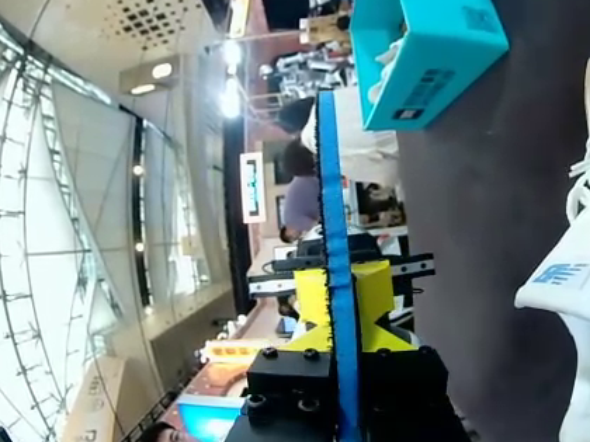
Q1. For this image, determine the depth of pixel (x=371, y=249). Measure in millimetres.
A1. 213 mm.

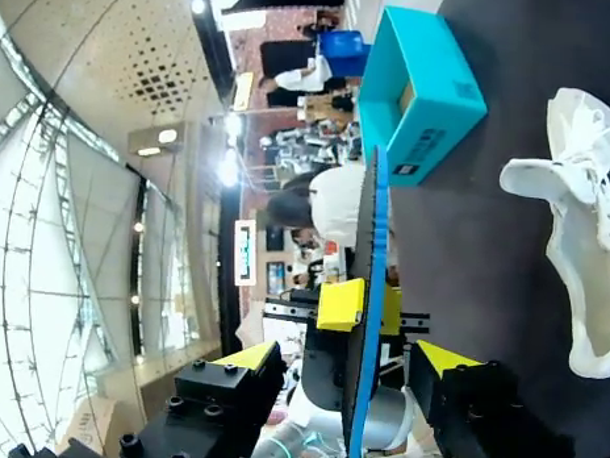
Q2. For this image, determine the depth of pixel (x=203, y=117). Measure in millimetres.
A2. 6050 mm.

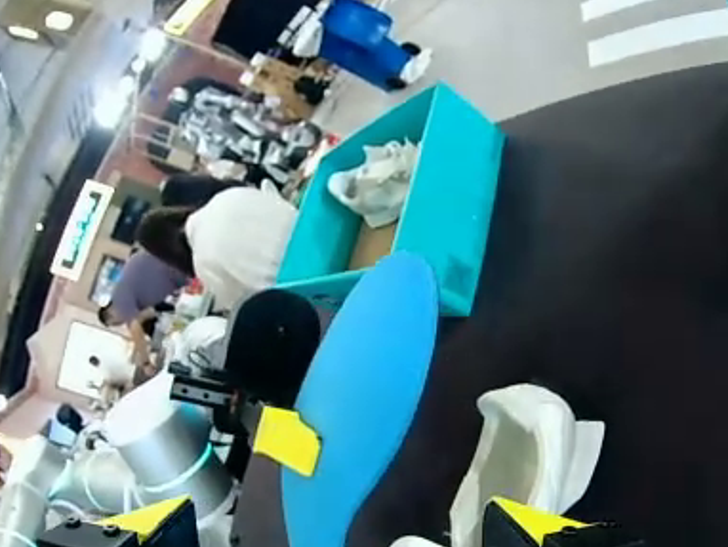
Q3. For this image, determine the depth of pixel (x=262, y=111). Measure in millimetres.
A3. 4303 mm.

